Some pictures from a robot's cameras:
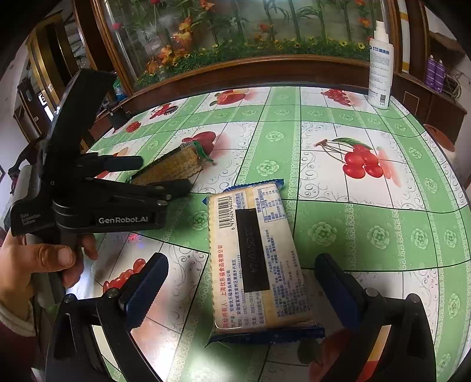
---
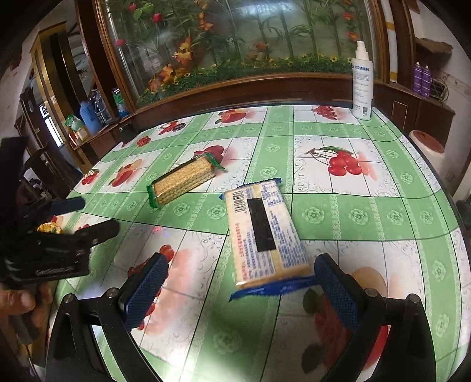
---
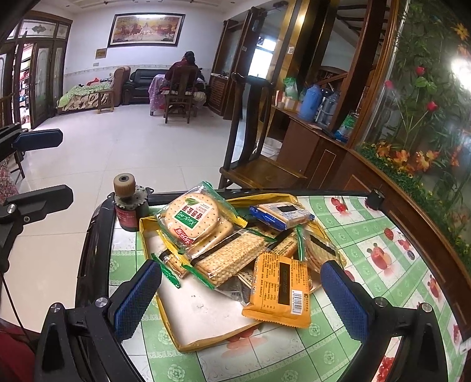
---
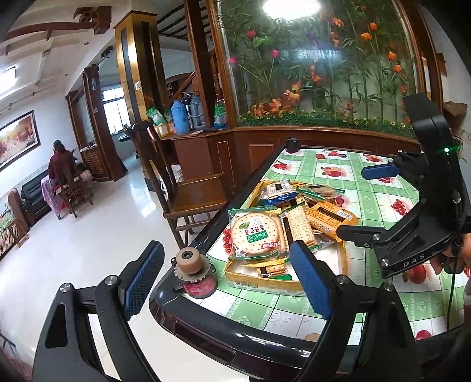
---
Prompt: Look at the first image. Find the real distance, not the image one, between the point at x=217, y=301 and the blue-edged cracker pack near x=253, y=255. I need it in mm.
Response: 36

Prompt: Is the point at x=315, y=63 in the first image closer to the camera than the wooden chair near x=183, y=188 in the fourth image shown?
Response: yep

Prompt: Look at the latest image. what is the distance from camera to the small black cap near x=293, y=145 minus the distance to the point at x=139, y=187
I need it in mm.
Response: -1915

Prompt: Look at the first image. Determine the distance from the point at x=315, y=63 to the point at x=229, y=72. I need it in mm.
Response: 483

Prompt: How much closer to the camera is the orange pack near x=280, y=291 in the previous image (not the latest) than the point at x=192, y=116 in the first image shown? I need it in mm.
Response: 119

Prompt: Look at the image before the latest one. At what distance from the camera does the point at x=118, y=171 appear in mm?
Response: 1665

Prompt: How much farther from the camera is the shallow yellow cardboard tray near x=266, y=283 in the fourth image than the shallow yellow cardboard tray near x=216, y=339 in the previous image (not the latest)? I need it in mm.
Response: 72

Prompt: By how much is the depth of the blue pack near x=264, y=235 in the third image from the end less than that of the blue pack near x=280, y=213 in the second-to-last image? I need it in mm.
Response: 142

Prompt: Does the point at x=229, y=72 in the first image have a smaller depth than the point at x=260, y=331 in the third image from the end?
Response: nope

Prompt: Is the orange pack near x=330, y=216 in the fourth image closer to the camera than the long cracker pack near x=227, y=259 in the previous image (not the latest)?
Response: nope

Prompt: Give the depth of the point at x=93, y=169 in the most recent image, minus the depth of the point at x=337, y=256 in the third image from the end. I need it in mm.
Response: 3212

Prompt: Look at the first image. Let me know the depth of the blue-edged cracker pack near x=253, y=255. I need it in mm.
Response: 107

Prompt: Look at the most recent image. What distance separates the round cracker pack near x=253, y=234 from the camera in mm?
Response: 271

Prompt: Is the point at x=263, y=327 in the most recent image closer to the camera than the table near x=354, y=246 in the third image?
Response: yep

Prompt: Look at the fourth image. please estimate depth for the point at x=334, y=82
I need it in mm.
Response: 1045

